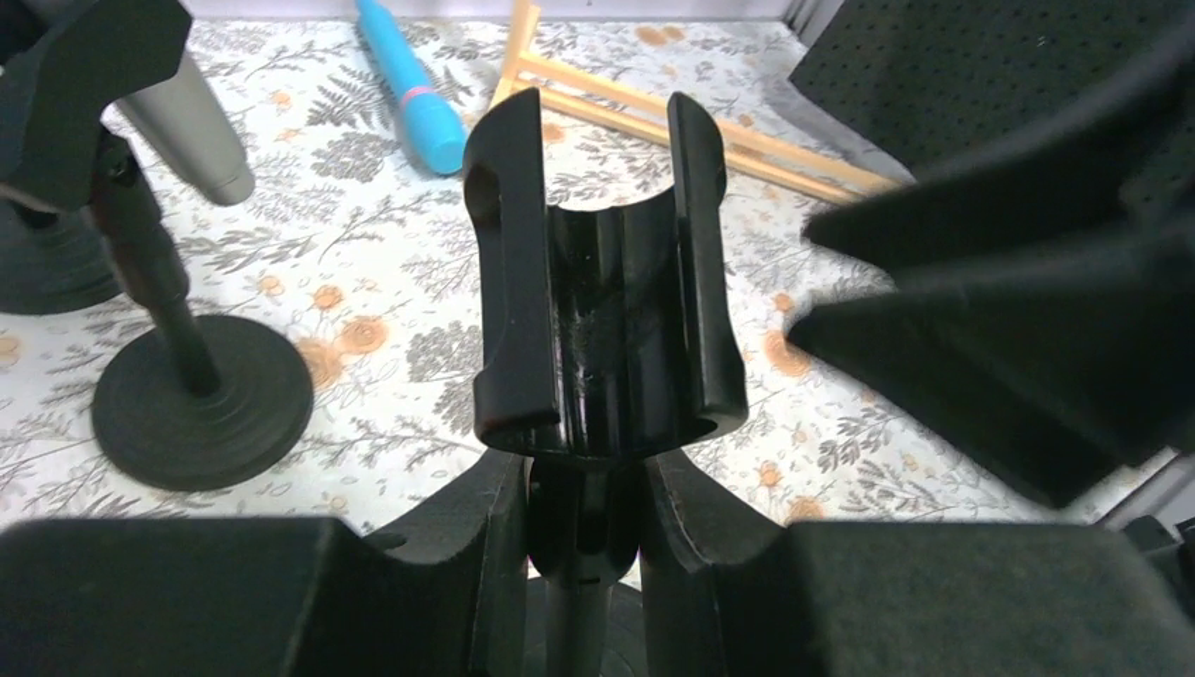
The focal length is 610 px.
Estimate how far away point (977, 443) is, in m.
0.152
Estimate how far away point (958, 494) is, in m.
0.481
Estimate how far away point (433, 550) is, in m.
0.066
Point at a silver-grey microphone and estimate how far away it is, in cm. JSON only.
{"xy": [176, 113], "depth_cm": 22.4}
